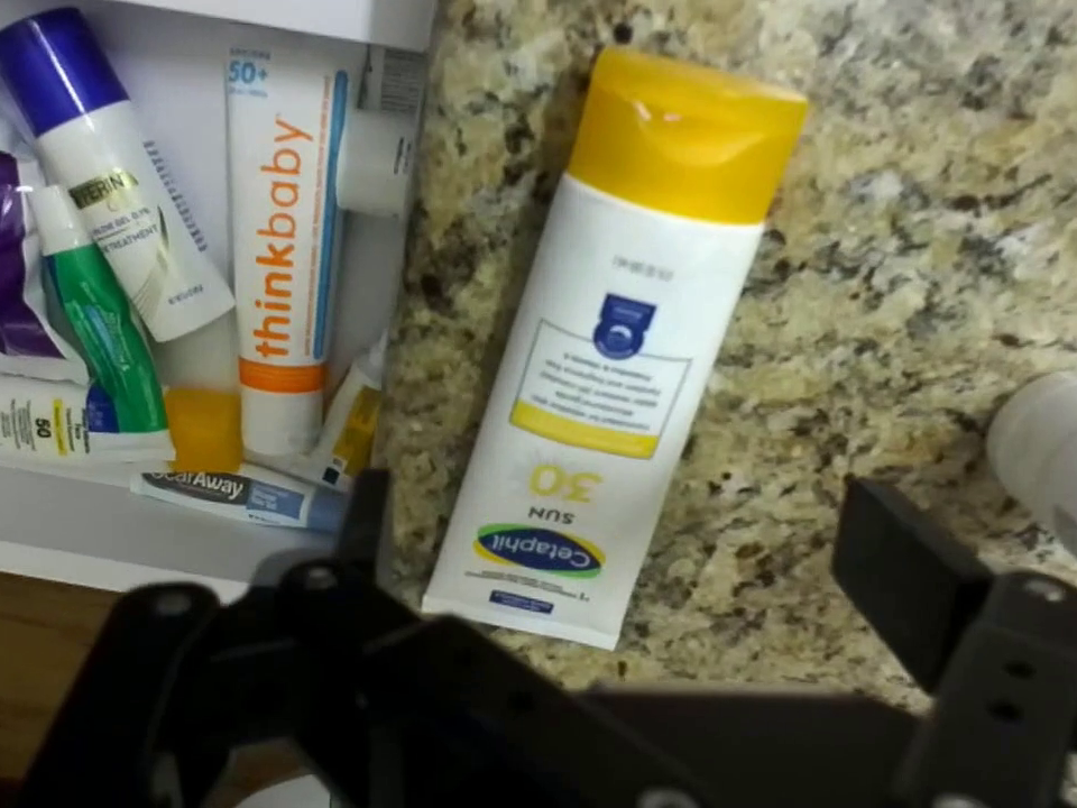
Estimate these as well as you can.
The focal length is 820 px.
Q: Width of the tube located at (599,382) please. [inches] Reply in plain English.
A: Side to side, the width of the tube located at (599,382) is about 1.9 inches.
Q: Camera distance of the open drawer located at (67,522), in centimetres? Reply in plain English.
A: Seen from the camera, the open drawer located at (67,522) lies at a depth of 36.7 centimetres.
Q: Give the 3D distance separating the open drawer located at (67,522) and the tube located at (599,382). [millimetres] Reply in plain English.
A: The vector from the open drawer located at (67,522) to the tube located at (599,382) has a length of 280 millimetres.
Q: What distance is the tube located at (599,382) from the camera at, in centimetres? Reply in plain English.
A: Measured from the camera, the tube located at (599,382) is 19.0 centimetres away.
